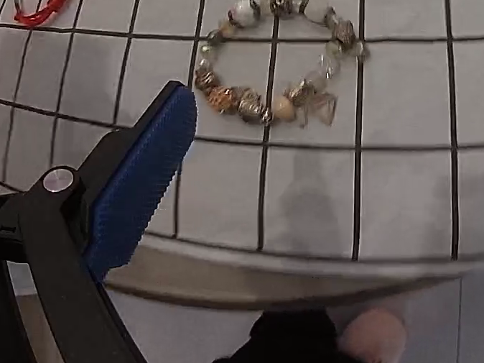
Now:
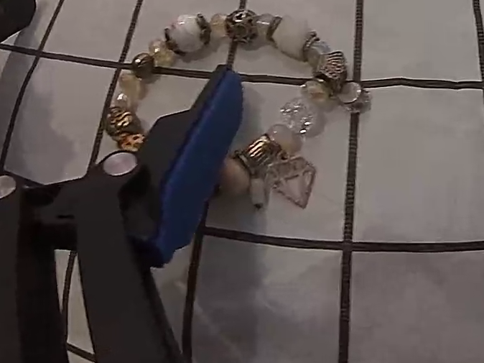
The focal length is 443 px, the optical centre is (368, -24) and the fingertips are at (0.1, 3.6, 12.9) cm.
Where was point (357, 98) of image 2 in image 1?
[362, 52]
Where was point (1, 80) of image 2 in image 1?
[102, 59]
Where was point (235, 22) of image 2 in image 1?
[276, 4]
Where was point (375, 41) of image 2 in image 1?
[374, 10]
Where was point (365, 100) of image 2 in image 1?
[367, 53]
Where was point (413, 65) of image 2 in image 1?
[400, 26]
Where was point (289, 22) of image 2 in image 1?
[313, 1]
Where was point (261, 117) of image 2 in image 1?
[299, 68]
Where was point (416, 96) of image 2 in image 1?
[403, 49]
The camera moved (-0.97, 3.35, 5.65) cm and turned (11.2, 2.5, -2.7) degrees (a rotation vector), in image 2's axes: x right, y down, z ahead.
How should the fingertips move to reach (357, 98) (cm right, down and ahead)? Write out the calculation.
Match in image 1: (362, 52)
Lens distortion: small
Without the rotation = (362, 52) rotated by (-11.2, -2.5, 2.7) degrees = (336, 145)
Parallax in y = 145 − 98 = 47 px
Pixels from centre = 145 − (-24) = 169 px
Depth = (focal length × move down − pixels from centre × move ahead) ÷ parallax = (443 × 3.35 − 169 × 5.65) ÷ 47 = (1484.05 − 954.85) ÷ 47 = 529.2 ÷ 47 = 11.3 cm
Right of the camera = (x − centre x) × depth ÷ focal length = (357 − 368) × 11.3 ÷ 443 = -0.3 cm
Down from the camera = (y − centre y) × depth ÷ focal length = (98 − (-24)) × 11.3 ÷ 443 = 3.1 cm
From the fingertips = (right, down, depth) − fingertips = (-0.3, 3.1, 11.3) − (0.1, 3.6, 12.9) = (-0.4, -0.5, -1.6) cm
Between the fingers? yes
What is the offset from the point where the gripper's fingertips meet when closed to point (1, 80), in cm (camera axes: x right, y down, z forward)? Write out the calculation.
Match in image 1: (102, 59)
Lens distortion: too large to triangulate
Estimated depth ≈ 11.7 cm
Right of the camera ≈ -13.5 cm
Down from the camera ≈ 3.9 cm
From the fingertips = (right, down, depth) − fingertips = (-13.5, 3.9, 11.7) − (0.1, 3.6, 12.9) = (-13.6, 0.3, -1.2) cm
Between the fingers? no
